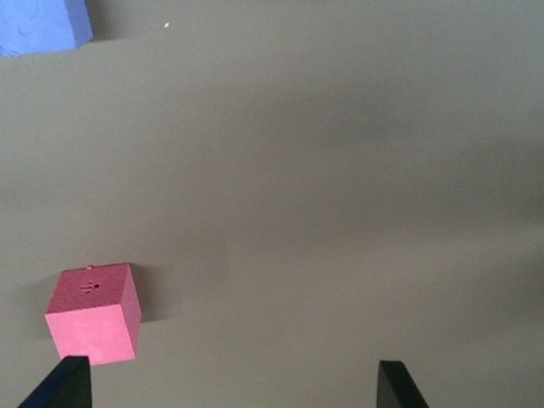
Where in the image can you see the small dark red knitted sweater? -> Not in view.
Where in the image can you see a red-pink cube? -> (94, 310)
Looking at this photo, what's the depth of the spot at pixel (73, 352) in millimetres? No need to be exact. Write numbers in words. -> Three hundred ninety-seven millimetres.
